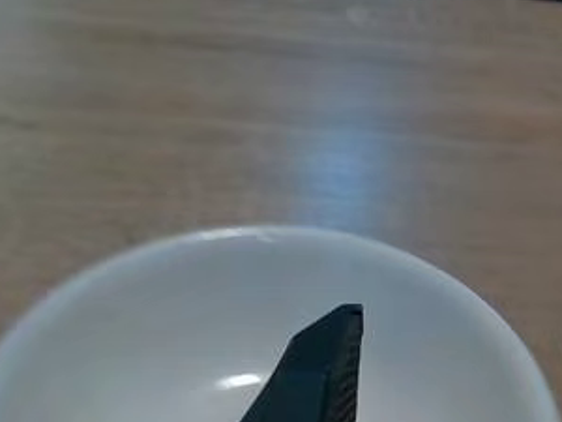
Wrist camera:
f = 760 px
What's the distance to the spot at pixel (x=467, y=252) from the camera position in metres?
0.334
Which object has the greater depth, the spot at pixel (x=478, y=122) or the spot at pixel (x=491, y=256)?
spot at pixel (x=478, y=122)
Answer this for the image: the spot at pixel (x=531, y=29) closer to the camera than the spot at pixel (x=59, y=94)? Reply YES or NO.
NO
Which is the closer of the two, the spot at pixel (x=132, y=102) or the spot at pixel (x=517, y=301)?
spot at pixel (x=517, y=301)
